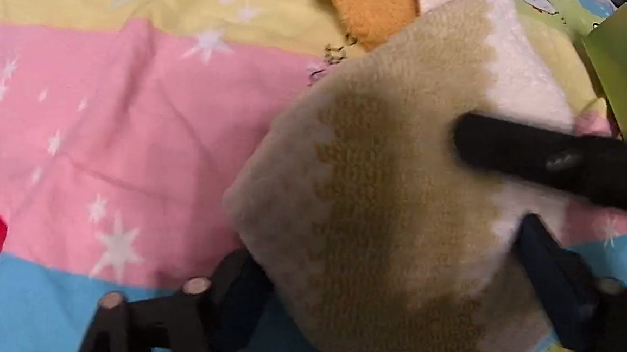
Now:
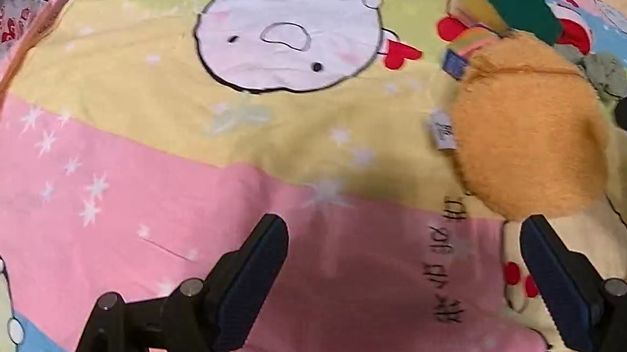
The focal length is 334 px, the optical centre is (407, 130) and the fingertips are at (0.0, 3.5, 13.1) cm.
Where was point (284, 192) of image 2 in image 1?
[170, 43]
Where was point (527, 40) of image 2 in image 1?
out of view
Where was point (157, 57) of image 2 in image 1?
out of view
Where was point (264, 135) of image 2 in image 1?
out of view
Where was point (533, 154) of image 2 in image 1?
out of view
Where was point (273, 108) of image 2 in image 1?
out of view
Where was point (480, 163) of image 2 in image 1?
[357, 4]
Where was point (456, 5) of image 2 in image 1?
out of view
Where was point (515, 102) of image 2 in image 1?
out of view
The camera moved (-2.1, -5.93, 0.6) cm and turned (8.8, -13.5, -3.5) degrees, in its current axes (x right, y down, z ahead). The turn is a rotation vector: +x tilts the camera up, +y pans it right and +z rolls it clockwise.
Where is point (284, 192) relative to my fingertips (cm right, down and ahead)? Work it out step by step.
Same point in image 1: (170, 43)
Lens distortion: too large to triangulate
Depth by eye ≈ 15.8 cm
Right of the camera ≈ -6.2 cm
Down from the camera ≈ 3.1 cm
Offset = (right, down, depth) − fingertips = (-6.2, 3.1, 15.8) − (0.0, 3.5, 13.1) = (-6.2, -0.4, 2.7) cm
Would the fingertips close on that exact spot? no
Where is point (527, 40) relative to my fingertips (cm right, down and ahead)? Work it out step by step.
Same point in image 1: out of view, so can't triangulate
Depth by eye ≈ 21.0 cm
Right of the camera ≈ 8.1 cm
Down from the camera ≈ -6.1 cm
Offset = (right, down, depth) − fingertips = (8.1, -6.1, 21.0) − (0.0, 3.5, 13.1) = (8.1, -9.6, 7.9) cm
Would the fingertips close on that exact spot? no
